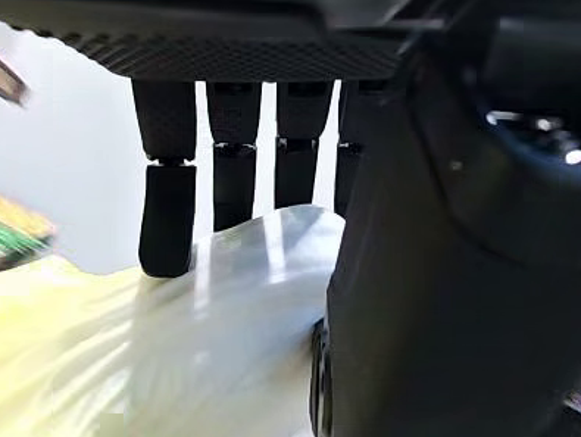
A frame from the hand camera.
How far is the spot at pixel (190, 375) away from the spot at pixel (156, 287) (m)? 0.03
Could you estimate how far the spot at pixel (61, 417) is from the camera (m)? 0.11
whats closer to the camera the spot at pixel (359, 370) or the spot at pixel (190, 375) spot at pixel (359, 370)
Could you estimate how far the spot at pixel (156, 287) is from the camera (m)? 0.14
How much is the distance from the spot at pixel (61, 417) to the spot at pixel (234, 359) (m)? 0.05
